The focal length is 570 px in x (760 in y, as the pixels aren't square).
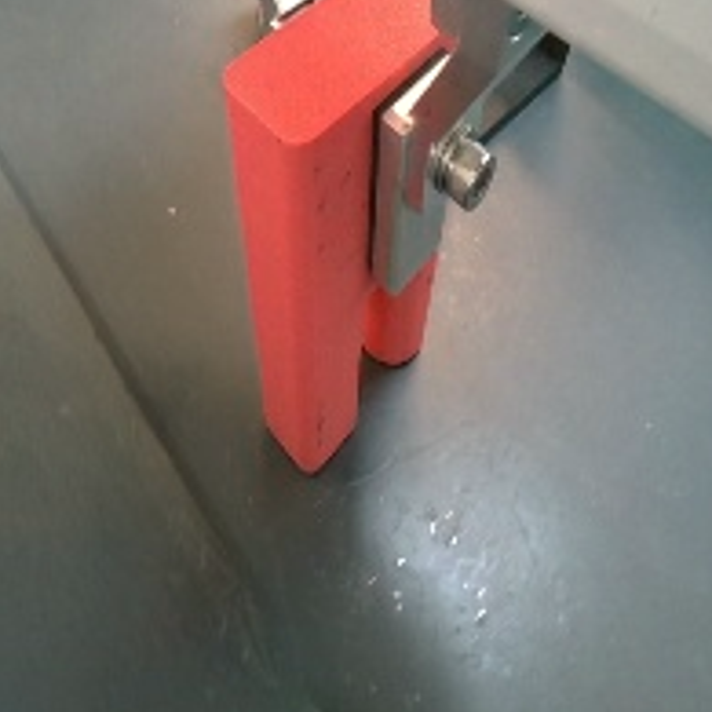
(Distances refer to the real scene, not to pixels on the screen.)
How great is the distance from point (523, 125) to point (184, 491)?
188 millimetres

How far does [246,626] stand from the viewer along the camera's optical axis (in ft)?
0.487

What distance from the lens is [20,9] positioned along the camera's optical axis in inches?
10.42

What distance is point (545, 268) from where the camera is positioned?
0.735 feet

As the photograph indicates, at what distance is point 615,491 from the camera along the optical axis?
189mm

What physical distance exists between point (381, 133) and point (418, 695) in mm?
115

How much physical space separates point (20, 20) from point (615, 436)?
0.967 ft

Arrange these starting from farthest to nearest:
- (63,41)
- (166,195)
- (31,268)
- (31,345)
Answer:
1. (63,41)
2. (166,195)
3. (31,268)
4. (31,345)

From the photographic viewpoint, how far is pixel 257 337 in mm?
160

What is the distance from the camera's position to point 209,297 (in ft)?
0.679

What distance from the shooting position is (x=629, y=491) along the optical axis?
190 mm

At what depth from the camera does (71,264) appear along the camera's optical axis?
0.682 ft

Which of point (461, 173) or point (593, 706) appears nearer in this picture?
point (461, 173)

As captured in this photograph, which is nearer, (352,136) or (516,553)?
(352,136)

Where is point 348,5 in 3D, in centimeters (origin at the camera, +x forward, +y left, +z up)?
(11.8, 0.2, 5.6)

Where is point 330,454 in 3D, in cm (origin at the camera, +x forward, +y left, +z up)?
(18.5, 0.8, -2.4)

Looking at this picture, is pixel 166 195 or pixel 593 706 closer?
pixel 593 706

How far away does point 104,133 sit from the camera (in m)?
0.236

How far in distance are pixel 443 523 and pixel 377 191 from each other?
8.9cm

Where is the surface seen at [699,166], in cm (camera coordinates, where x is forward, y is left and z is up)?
(25.3, -15.2, 6.3)

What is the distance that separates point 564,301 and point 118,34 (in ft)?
0.725

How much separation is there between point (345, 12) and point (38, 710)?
0.119m

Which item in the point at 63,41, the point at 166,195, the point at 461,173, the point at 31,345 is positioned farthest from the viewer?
the point at 63,41
